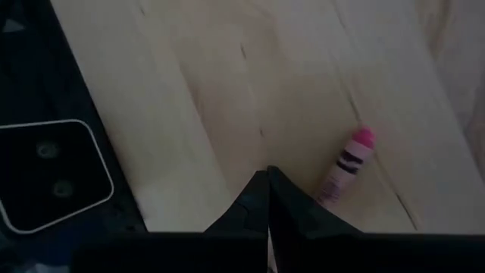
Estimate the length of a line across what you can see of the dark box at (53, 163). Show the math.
Real span ≈ 4.4 cm
Edge pixels: (49, 121), (59, 222)
Apparent span = √((59 - 49)² + (222 - 121)²) = 101 px
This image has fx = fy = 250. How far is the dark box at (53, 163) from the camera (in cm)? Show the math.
Depth = focal length · real span / apparent span = 250 · 4.4 / 101 = 10.9 cm
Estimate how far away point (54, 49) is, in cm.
12.2
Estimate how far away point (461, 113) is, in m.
0.08
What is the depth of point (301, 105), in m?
0.09
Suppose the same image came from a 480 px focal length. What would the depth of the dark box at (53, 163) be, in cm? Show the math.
Depth = focal length · real span / apparent span = 480 · 4.4 / 101 = 20.9 cm
